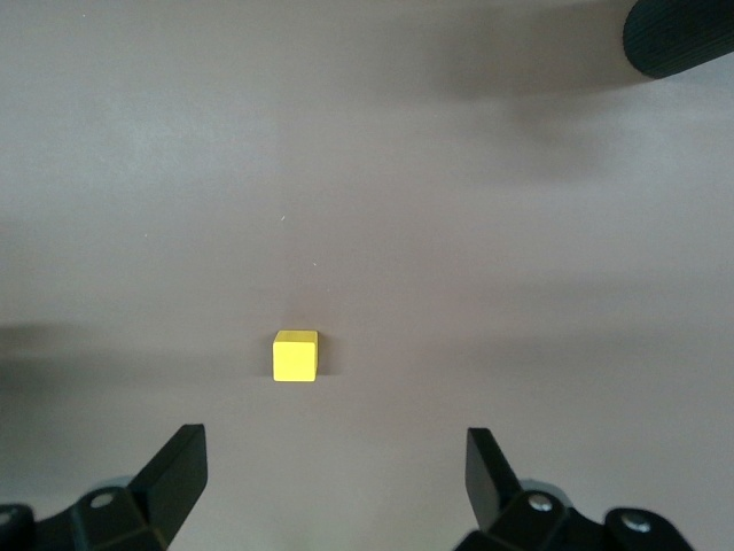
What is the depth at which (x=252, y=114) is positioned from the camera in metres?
0.518

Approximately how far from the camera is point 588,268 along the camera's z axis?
552mm

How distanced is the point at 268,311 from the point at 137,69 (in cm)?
32.2

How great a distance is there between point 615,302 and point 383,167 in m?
0.339

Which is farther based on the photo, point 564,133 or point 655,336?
point 655,336

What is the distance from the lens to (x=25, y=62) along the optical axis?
0.507 meters

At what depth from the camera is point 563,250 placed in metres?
0.548

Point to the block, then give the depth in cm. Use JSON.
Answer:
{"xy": [295, 356], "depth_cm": 52.6}

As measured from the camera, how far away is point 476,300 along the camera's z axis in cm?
56.1

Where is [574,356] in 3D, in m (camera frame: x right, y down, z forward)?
(0.266, 0.103, 0.575)

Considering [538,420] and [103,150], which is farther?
[538,420]

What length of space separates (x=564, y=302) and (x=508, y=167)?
18.6 centimetres

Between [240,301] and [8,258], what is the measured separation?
29.5 centimetres

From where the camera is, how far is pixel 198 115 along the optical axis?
1.700 feet

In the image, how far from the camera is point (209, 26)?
499mm

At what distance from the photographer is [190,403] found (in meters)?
0.590

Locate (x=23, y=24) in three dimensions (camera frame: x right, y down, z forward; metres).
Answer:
(-0.392, -0.286, 0.500)

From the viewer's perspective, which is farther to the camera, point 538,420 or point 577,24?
point 538,420
